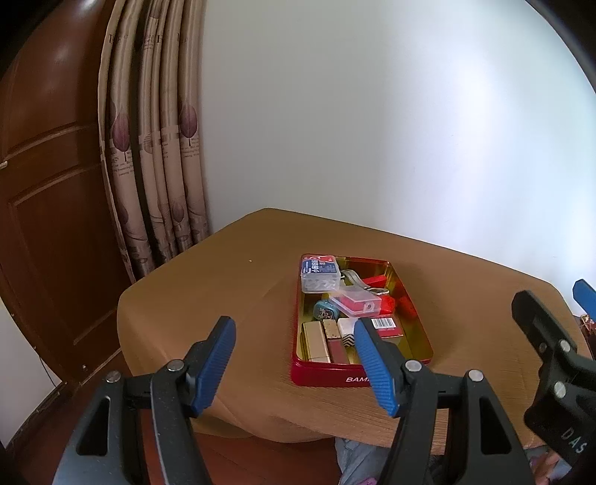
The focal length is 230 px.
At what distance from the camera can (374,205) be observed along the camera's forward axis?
0.65m

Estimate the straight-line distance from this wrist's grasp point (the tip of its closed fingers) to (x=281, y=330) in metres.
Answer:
0.21

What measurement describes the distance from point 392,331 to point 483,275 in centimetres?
40.7

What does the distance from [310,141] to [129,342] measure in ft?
2.35

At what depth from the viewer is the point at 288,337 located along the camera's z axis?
0.31 metres

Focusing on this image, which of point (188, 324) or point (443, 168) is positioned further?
point (443, 168)

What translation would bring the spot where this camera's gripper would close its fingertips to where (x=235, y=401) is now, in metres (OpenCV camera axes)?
(-0.073, 0.144, 0.107)

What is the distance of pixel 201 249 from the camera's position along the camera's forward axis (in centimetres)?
52.4

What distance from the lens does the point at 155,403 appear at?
2.01 inches

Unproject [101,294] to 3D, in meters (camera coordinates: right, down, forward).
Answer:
(-0.752, 0.143, 0.646)

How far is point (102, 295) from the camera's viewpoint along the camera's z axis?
0.65 m

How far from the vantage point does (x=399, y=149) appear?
0.54 m

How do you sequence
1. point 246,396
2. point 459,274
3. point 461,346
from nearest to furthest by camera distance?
point 246,396 → point 461,346 → point 459,274

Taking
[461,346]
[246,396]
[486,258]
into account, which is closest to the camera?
[246,396]

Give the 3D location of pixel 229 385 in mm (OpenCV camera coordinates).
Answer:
(-81, 157, 242)

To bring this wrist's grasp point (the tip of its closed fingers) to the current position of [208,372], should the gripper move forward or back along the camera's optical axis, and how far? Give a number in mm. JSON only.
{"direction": "back", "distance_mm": 57}

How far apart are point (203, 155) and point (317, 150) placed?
49.6 centimetres

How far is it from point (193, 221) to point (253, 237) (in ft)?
1.53

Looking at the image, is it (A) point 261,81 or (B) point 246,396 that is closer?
(B) point 246,396

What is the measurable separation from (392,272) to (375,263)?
3.9 centimetres

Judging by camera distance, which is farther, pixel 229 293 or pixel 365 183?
pixel 365 183

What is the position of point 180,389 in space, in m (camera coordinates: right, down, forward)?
(-0.040, 0.046, 0.063)

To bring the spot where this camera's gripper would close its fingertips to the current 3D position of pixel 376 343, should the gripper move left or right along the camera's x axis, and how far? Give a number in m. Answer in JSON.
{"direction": "right", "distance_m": 0.034}

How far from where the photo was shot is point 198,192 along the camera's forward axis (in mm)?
867

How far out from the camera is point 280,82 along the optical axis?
22.74 inches

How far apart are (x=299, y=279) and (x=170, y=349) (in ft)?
0.76

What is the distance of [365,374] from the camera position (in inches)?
8.70
